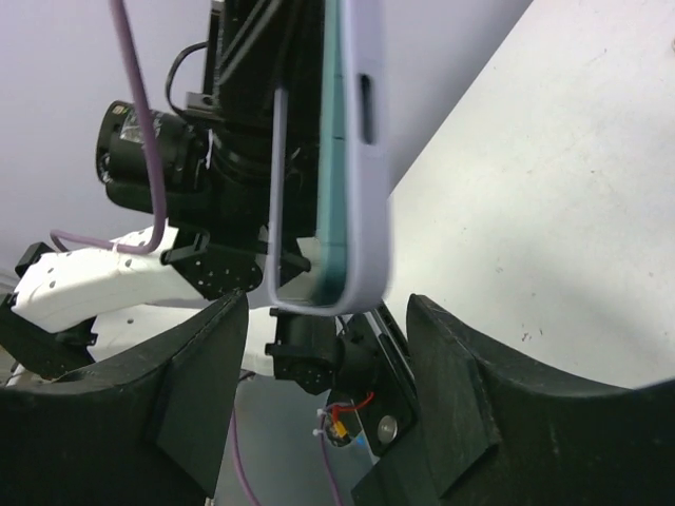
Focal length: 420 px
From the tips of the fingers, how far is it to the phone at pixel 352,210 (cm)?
5.3
